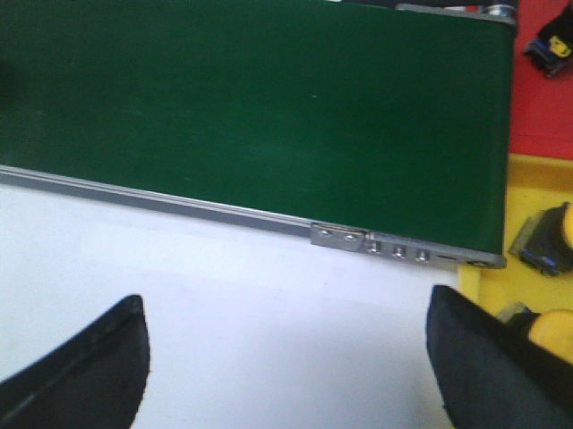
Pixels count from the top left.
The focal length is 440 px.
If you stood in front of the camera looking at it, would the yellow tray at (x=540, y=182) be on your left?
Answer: yes
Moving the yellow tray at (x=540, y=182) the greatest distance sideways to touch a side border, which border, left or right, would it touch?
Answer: left
